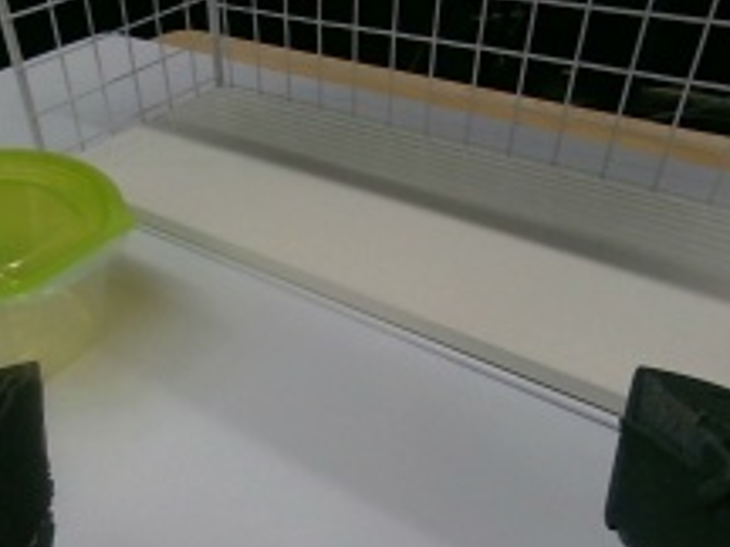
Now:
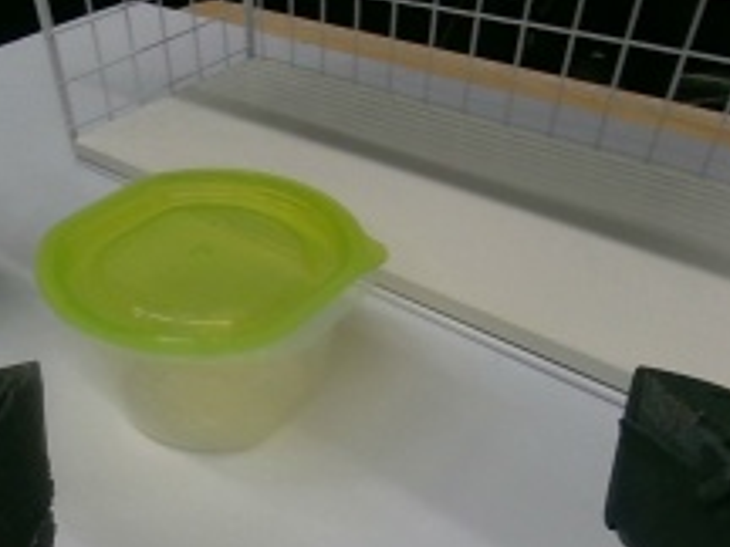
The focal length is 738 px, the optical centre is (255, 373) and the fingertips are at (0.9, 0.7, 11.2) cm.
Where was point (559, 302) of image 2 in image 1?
[516, 314]
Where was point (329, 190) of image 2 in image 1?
[293, 211]
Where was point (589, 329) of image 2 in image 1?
[545, 339]
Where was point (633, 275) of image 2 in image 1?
[588, 286]
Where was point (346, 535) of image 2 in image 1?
[316, 539]
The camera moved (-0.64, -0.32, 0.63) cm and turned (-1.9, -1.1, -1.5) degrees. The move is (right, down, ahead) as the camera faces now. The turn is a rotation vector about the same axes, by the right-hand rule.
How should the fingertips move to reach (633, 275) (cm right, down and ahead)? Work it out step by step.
Same point in image 1: (588, 286)
Lens distortion: small
Without the rotation = (588, 286) rotated by (1.9, 1.1, 1.5) degrees = (609, 269)
Parallax in x = 609 - 633 = -24 px
Pixels from centre = 609 - 255 = 354 px
Depth = (focal length * move right - pixels from centre * move ahead) / parallax = (738 * (-0.64) - 354 * 0.63) / (-24) = (-472.32 - 223.02) / (-24) = -695.34 / (-24) = 29.0 cm
Right of the camera: about 15.0 cm
Down from the camera: about -3.9 cm
Offset = (right, down, depth) - fingertips = (15.0, -3.9, 29.0) - (0.9, 0.7, 11.2) = (14.1, -4.6, 17.8) cm
Is that point where the fingertips would close? no
